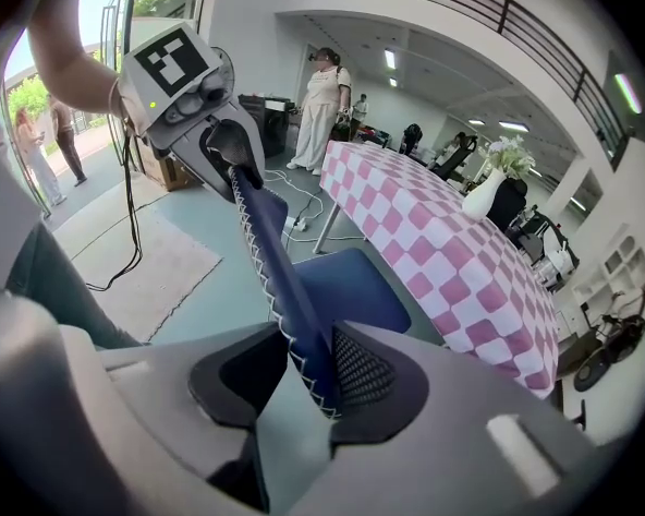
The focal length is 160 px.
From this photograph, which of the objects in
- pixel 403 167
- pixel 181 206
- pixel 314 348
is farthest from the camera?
pixel 181 206

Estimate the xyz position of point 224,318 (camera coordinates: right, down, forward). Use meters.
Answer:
(-0.498, 0.319, 0.745)

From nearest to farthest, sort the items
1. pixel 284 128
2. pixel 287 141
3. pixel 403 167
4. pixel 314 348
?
1. pixel 314 348
2. pixel 403 167
3. pixel 284 128
4. pixel 287 141

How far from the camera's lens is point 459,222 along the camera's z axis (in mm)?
427

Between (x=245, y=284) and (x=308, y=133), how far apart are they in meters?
1.859

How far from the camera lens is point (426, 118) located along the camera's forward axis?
11.744 feet

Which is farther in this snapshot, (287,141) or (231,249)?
(287,141)

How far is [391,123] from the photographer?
13.321 feet

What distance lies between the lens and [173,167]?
3.459ft

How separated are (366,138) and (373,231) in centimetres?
566.1

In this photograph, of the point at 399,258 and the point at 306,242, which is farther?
the point at 306,242

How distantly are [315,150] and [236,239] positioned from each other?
1.512 meters

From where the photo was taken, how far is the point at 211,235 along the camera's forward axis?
3.381ft

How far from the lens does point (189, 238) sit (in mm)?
952

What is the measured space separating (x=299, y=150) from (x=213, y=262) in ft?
5.691

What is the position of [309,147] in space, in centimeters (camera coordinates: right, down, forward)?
(-14.6, -138.1, 178.2)

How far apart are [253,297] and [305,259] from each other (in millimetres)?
425

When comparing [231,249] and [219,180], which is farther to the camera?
[231,249]

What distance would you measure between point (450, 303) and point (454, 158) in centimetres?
149.5

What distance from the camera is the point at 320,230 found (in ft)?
4.319

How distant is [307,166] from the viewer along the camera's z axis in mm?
1967

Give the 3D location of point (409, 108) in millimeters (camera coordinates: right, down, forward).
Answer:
(2761, -4499, 3527)

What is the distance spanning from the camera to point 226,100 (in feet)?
0.388
